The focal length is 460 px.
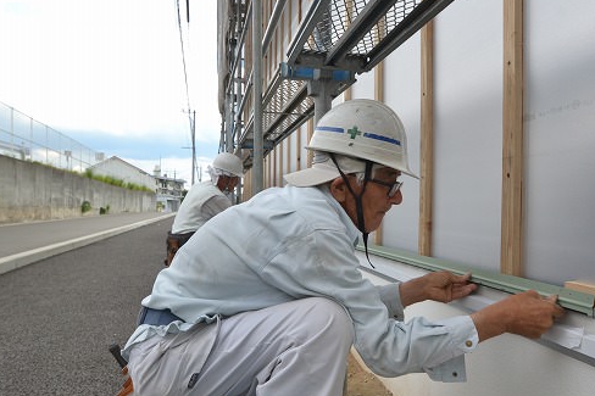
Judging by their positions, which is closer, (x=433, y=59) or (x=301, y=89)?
(x=433, y=59)

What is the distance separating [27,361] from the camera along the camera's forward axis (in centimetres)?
369

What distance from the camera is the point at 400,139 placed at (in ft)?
5.94

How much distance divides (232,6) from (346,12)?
35.9 feet

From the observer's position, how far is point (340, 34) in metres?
2.35

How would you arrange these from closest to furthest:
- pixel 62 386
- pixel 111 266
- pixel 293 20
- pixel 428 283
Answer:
pixel 428 283 → pixel 62 386 → pixel 293 20 → pixel 111 266

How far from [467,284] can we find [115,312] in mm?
4359

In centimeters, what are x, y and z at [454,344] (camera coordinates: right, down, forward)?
(54, 50, 153)

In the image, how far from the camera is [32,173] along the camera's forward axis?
1941 cm

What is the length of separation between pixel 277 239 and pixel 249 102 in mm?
7335

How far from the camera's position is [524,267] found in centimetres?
191

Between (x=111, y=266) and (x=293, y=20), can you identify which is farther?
(x=111, y=266)

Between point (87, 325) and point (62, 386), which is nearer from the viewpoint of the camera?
point (62, 386)

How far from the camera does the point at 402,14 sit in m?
2.05

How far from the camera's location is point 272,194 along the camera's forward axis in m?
1.87

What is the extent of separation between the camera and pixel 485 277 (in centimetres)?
203

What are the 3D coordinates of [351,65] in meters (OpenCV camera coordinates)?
(0.32, -0.78, 2.66)

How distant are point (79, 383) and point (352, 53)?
2890 mm

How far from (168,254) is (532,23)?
450 centimetres

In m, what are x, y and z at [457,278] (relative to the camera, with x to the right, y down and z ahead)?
(0.77, 0.38, 2.13)

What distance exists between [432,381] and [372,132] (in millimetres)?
1566

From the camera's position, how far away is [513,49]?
1929 mm

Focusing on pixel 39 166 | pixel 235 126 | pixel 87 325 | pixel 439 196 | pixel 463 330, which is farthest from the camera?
pixel 39 166
